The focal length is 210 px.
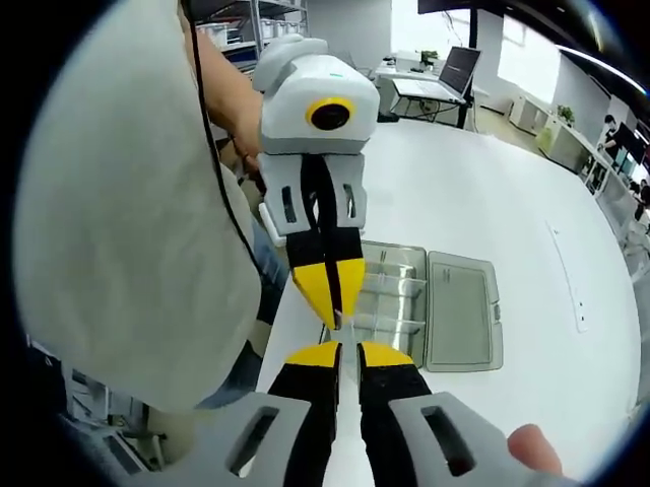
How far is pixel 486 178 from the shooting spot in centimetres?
45.4

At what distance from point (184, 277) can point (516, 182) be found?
75.1 cm

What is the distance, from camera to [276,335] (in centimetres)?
26.7

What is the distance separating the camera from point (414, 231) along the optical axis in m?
0.359

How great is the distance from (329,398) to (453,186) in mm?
493

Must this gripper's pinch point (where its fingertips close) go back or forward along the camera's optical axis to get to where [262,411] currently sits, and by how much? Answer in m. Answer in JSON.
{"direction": "back", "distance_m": 0.079}

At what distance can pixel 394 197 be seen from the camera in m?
0.412

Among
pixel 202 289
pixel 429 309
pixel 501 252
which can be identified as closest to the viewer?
pixel 202 289

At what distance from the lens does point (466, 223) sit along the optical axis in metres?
0.365

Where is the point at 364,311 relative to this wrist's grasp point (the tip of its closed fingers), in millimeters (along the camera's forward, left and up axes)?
(155, -19, -33)

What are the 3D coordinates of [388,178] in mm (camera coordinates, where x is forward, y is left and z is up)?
(451, -104, 153)

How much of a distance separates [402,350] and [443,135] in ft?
2.211

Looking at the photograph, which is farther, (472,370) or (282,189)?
(472,370)

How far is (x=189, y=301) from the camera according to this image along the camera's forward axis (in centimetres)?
16.7

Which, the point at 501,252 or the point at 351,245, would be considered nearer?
the point at 351,245

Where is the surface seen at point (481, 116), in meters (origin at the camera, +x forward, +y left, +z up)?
(2.743, -2.560, 2.391)

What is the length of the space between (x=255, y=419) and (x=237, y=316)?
0.239 m

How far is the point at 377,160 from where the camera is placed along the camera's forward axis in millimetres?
494

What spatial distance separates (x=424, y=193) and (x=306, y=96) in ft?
1.243

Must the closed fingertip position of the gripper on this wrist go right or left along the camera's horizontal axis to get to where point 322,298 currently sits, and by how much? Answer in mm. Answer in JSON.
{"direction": "left", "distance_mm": 23}

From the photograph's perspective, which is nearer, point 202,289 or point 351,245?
point 351,245

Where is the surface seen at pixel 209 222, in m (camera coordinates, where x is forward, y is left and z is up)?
(0.196, 0.140, 0.026)

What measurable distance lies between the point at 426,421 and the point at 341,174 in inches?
6.11

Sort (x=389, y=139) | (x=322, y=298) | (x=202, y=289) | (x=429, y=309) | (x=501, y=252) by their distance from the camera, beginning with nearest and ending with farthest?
(x=322, y=298)
(x=202, y=289)
(x=429, y=309)
(x=501, y=252)
(x=389, y=139)

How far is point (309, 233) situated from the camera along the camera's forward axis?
0.138 metres

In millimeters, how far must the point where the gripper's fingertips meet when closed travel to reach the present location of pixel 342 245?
60

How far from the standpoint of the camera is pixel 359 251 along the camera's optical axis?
14.7 centimetres
